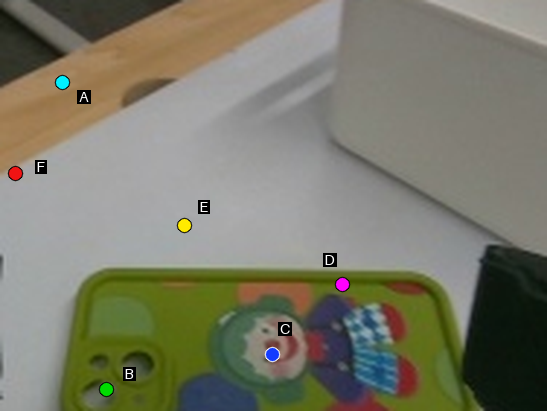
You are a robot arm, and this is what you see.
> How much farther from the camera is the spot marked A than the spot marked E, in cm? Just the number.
11.0
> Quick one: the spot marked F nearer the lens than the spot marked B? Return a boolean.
False
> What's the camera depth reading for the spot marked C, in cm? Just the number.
23.8
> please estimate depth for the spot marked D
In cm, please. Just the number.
26.7
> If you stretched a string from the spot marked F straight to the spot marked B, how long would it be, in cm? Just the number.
14.4
